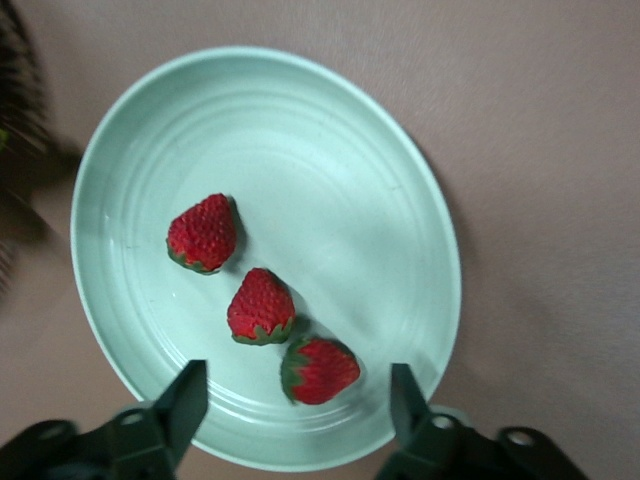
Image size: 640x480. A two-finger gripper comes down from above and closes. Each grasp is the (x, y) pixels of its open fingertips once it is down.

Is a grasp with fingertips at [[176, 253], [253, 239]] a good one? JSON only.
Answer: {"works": true}

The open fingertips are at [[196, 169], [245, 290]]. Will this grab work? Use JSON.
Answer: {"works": false, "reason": "blocked"}

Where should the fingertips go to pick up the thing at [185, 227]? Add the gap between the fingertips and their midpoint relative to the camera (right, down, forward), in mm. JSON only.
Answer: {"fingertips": [[153, 245], [275, 224]], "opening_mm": 72, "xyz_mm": [-56, -4, 192]}

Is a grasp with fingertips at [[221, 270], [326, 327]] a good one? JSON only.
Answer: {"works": false, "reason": "blocked"}

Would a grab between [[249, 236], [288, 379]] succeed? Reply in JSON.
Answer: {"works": false, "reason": "slips"}

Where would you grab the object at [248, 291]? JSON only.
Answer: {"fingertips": [[214, 295], [329, 318]]}

